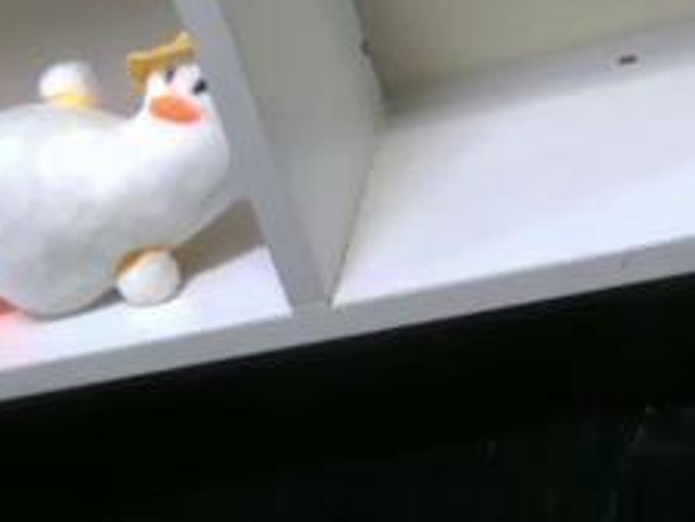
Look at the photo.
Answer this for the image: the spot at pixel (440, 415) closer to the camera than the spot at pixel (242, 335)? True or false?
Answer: false
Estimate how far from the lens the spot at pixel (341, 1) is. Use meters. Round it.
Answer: 0.44
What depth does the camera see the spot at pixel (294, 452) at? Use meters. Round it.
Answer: 0.41
